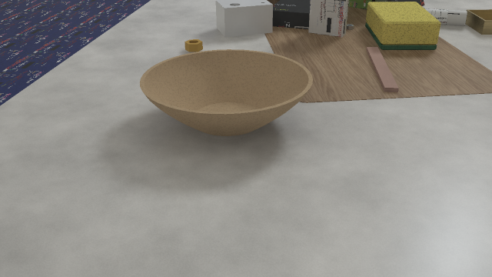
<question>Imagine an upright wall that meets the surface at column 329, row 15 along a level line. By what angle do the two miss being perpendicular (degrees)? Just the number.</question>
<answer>90</answer>
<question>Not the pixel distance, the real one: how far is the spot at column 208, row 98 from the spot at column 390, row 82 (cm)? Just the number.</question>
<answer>19</answer>
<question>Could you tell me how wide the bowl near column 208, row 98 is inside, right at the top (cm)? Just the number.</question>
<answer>14</answer>
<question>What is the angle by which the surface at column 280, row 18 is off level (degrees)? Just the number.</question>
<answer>90</answer>
